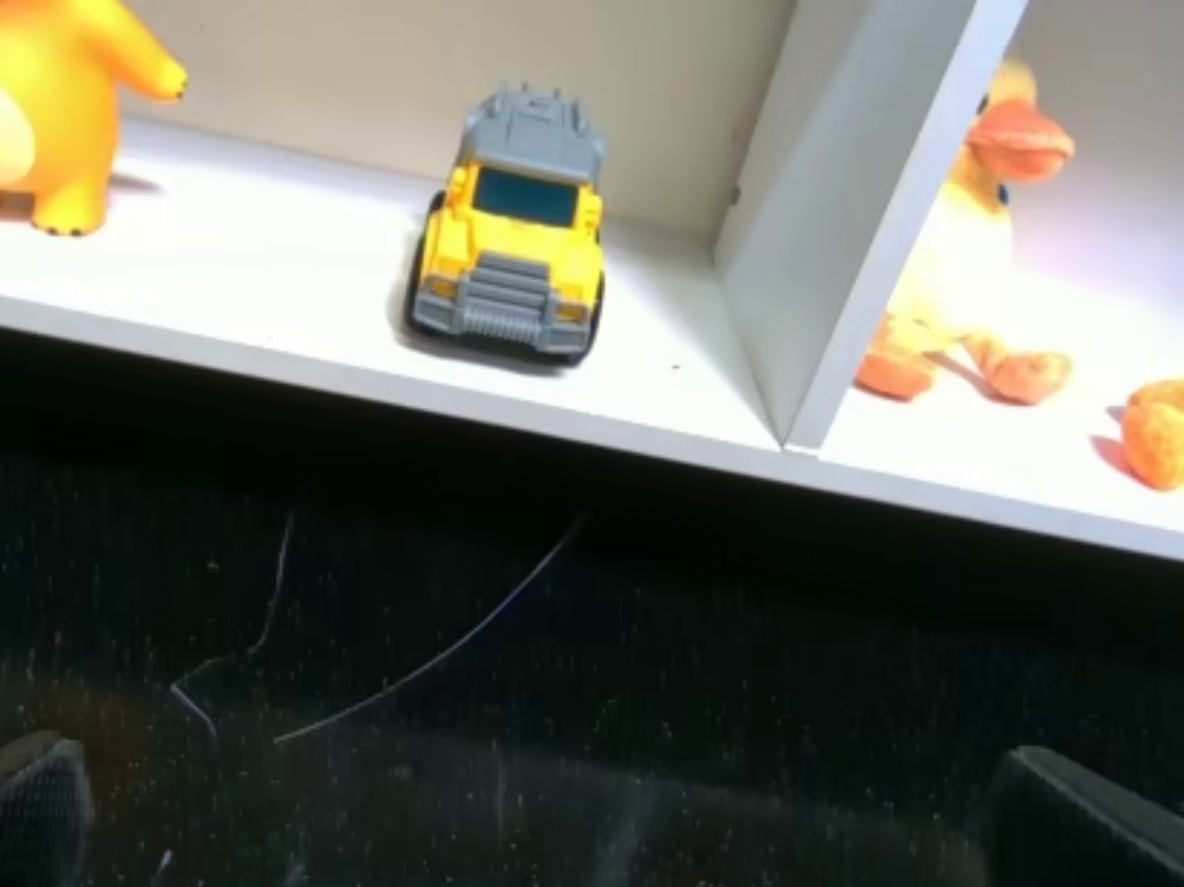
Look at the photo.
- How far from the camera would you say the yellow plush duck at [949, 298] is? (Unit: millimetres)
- 345 millimetres.
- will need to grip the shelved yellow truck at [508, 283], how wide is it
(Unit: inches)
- It's about 2.1 inches across.
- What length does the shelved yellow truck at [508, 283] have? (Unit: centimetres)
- It's 8.3 centimetres long.
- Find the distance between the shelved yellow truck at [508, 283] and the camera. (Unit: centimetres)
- I'd say 28.0 centimetres.
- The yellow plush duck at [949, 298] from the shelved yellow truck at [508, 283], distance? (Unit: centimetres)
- 17.8 centimetres or so.
